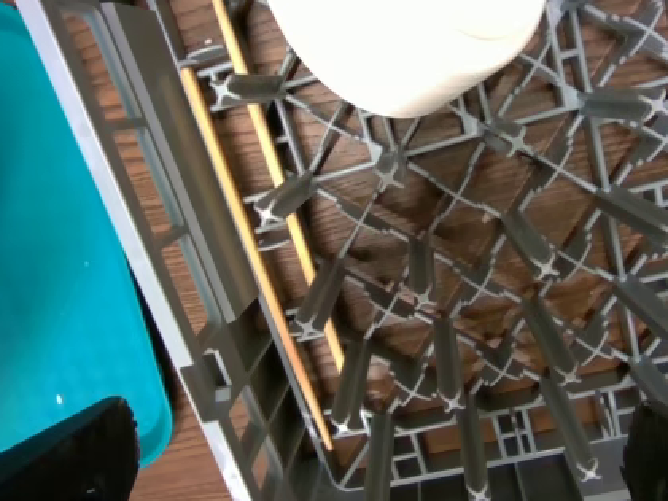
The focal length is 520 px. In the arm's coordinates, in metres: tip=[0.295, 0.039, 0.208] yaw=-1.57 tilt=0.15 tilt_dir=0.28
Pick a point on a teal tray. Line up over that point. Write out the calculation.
Teal tray: at (11, 331)
Going straight down, the gripper lands at: (398, 201)
Error right in the image: about -0.260 m
Error up in the image: about -0.096 m
Image right, in the arm's axes = (cos(yaw), sin(yaw)) = (cos(-1.57), sin(-1.57)) = (0.001, -1.000)
Image up, in the arm's axes = (-sin(yaw), cos(yaw)) = (1.000, 0.001)
Move = error right * image right + error up * image up = -0.260 * (0.001, -1.000) + (-0.096) * (1.000, 0.001) = (-0.096, 0.260) m
Target = tip + move = (0.295, 0.039) + (-0.096, 0.260) = (0.199, 0.299) m
Distance to move = sqrt((-0.096)^2 + 0.260^2) = 0.277 m
Lined up before the move (within 0.02 m)? 0.277 >= 0.02, so no
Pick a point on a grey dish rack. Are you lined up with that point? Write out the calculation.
Grey dish rack: at (532, 477)
Going straight down, the gripper lands at: (398, 201)
Error right in the image: about 0.085 m
Error up in the image: about -0.168 m
Image right, in the arm's axes = (cos(yaw), sin(yaw)) = (cos(-1.57), sin(-1.57)) = (0.001, -1.000)
Image up, in the arm's axes = (-sin(yaw), cos(yaw)) = (1.000, 0.001)
Move = error right * image right + error up * image up = 0.085 * (0.001, -1.000) + (-0.168) * (1.000, 0.001) = (-0.168, -0.085) m
Target = tip + move = (0.295, 0.039) + (-0.168, -0.085) = (0.127, -0.046) m
Distance to move = sqrt((-0.168)^2 + (-0.085)^2) = 0.188 m
Lined up (within 0.02 m)? 0.188 >= 0.02, so no
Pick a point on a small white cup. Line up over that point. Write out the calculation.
Small white cup: at (404, 27)
Going straight down, the gripper lands at: (398, 201)
Error right in the image: about 0.002 m
Error up in the image: about 0.081 m
Image right, in the arm's axes = (cos(yaw), sin(yaw)) = (cos(-1.57), sin(-1.57)) = (0.001, -1.000)
Image up, in the arm's axes = (-sin(yaw), cos(yaw)) = (1.000, 0.001)
Move = error right * image right + error up * image up = 0.002 * (0.001, -1.000) + 0.081 * (1.000, 0.001) = (0.081, -0.002) m
Target = tip + move = (0.295, 0.039) + (0.081, -0.002) = (0.376, 0.037) m
Distance to move = sqrt(0.081^2 + (-0.002)^2) = 0.081 m
Lined up before the move (within 0.02 m)? 0.081 >= 0.02, so no
